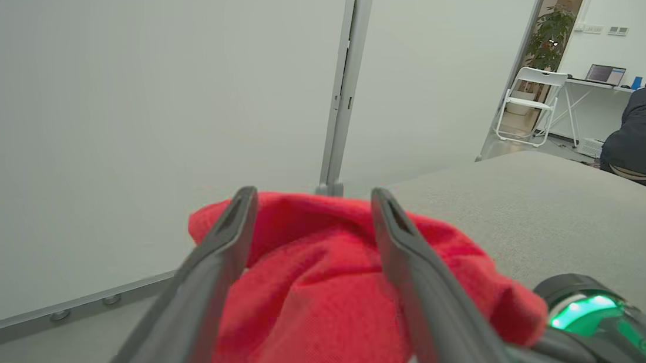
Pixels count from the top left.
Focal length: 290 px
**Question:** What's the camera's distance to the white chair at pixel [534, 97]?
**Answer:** ~3.398 m

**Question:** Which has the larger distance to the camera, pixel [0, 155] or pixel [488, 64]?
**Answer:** pixel [488, 64]

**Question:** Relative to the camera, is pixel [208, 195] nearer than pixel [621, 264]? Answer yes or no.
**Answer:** no

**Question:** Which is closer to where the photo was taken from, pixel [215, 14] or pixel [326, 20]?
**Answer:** pixel [215, 14]

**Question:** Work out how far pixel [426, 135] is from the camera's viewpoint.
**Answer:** ~1.107 m

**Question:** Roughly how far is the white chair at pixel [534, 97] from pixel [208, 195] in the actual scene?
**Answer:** ~4.005 m

